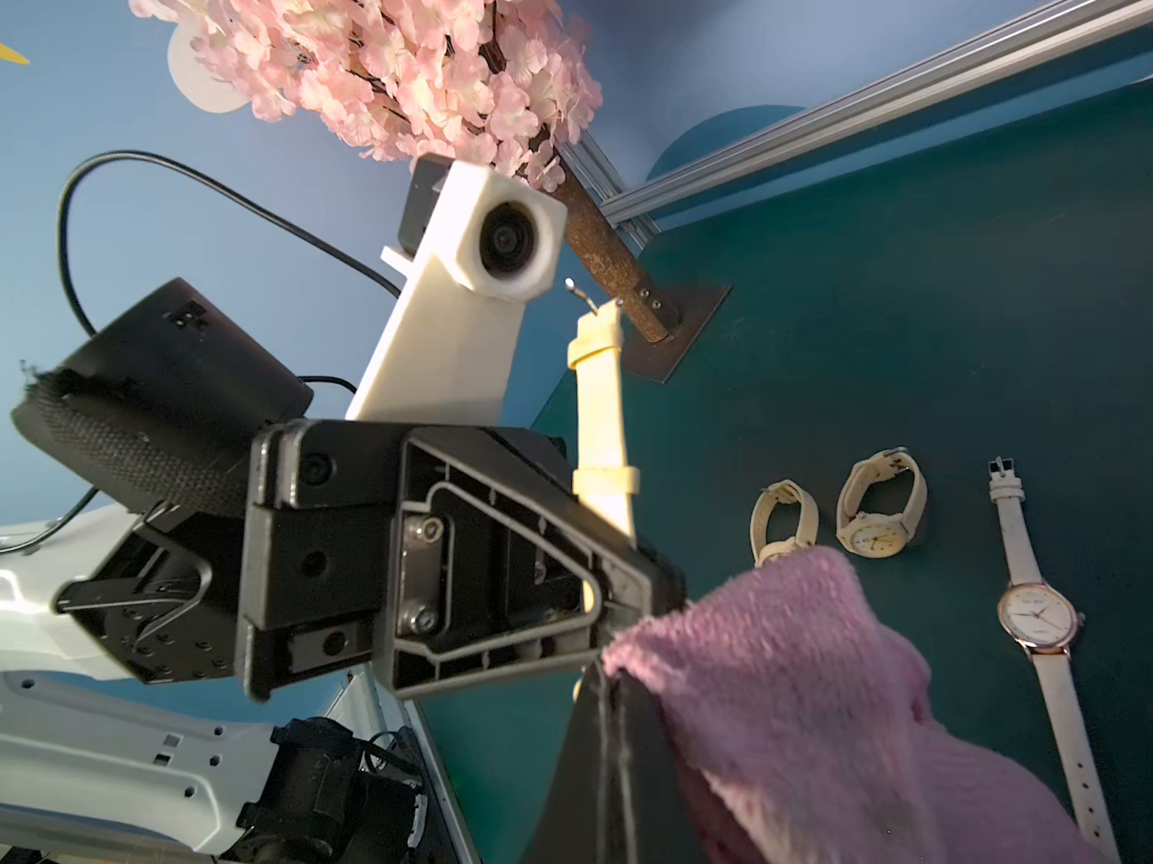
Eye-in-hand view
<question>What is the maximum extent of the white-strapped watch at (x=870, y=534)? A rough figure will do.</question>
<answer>7 cm.</answer>
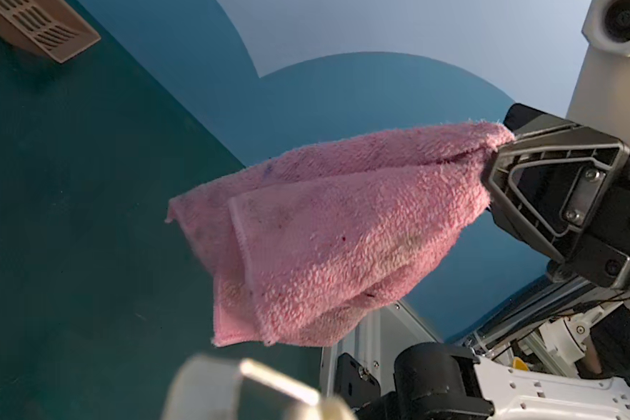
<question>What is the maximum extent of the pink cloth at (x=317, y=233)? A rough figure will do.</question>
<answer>13 cm.</answer>
